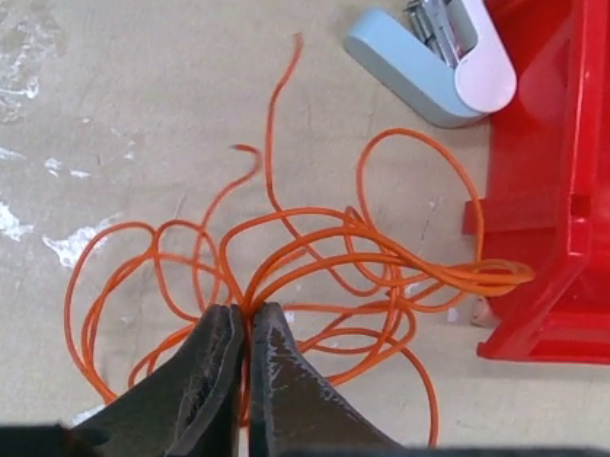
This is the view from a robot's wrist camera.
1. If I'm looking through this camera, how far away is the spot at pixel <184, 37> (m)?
0.254
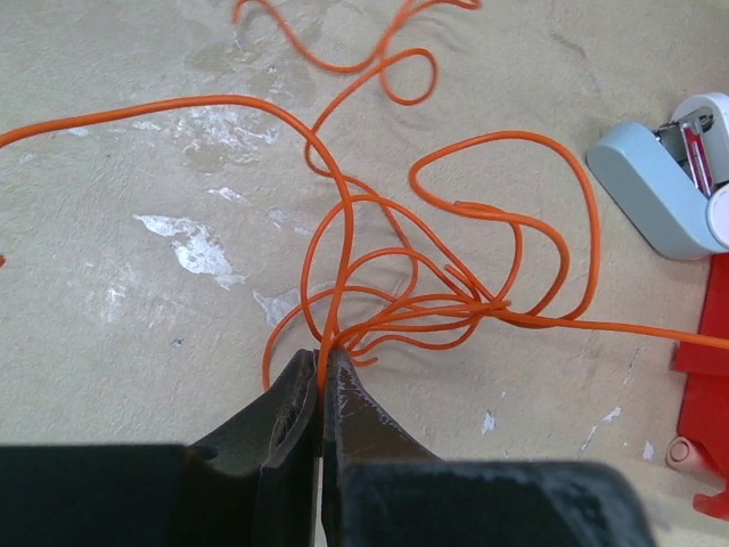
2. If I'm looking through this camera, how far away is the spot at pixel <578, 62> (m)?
0.214
